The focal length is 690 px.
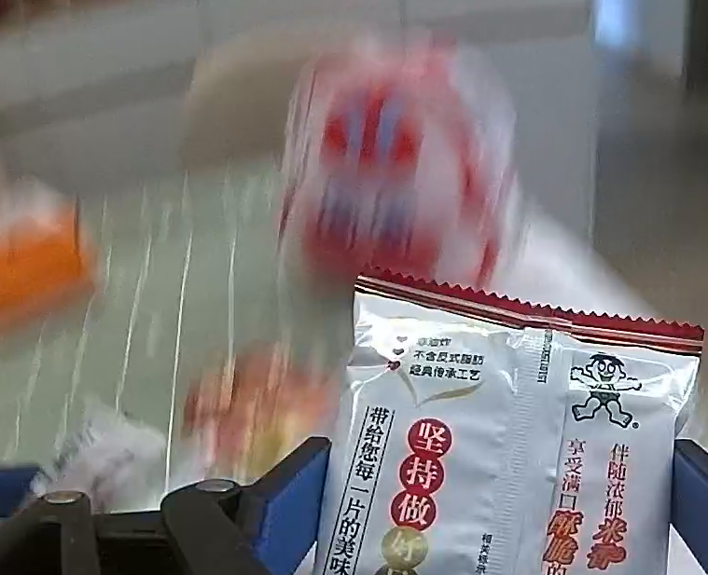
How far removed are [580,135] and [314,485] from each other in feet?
5.258

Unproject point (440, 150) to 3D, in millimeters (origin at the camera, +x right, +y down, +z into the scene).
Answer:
(64, -104, 521)

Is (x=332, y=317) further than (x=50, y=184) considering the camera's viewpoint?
No

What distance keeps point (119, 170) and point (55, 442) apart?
3.672 feet

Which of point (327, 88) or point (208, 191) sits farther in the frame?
point (208, 191)

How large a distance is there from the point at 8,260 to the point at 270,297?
11.12 inches

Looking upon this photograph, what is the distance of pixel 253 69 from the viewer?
104.4 centimetres

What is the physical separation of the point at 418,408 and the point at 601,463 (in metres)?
0.034

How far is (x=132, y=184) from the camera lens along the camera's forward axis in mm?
1552

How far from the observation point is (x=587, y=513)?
11.0 cm

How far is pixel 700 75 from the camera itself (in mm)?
2917

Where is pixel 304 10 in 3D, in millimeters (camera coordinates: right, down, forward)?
(-122, -578, 1388)

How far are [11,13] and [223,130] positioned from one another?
2.857 ft

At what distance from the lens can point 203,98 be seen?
1.061 metres

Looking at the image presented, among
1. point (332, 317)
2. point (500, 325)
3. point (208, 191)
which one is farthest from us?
point (208, 191)

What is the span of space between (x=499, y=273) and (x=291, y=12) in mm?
1031

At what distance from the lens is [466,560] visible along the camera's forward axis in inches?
4.40

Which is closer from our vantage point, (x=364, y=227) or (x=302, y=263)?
(x=364, y=227)

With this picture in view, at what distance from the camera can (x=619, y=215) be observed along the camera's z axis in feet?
7.154

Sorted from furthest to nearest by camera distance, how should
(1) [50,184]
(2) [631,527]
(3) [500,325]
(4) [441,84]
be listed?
(1) [50,184] > (4) [441,84] > (3) [500,325] > (2) [631,527]

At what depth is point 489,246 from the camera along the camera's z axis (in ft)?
1.777

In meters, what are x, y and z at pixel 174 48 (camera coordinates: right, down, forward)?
(-0.402, -0.504, 1.409)

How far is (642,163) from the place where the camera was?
8.049 ft
